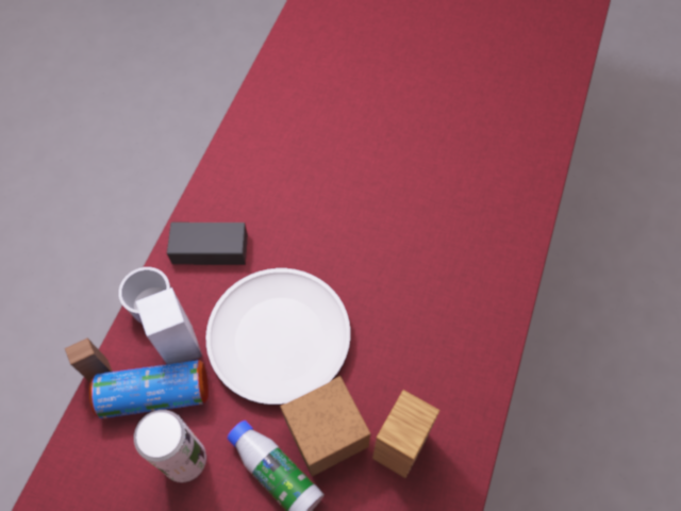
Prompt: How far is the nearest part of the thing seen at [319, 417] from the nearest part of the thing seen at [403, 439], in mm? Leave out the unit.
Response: 11

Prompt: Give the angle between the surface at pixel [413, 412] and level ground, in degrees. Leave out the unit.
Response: 0

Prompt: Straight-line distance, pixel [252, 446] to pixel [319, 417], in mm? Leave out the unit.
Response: 87

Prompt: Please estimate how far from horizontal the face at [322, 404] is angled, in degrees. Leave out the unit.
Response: 0

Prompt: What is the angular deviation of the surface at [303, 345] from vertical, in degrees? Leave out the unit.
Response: 90

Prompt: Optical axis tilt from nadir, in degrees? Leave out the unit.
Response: 27

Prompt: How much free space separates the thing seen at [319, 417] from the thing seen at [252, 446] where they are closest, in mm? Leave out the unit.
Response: 6

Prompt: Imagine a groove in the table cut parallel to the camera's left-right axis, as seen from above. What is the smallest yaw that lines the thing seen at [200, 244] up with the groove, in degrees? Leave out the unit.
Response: 0

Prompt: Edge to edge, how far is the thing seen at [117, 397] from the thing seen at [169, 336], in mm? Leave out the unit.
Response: 4

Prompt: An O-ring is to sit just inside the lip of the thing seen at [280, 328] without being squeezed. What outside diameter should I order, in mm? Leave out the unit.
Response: 174

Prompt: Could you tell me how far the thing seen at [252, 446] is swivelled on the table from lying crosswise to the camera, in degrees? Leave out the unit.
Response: 45

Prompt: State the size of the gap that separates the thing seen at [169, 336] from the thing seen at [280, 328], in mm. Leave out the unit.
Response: 10

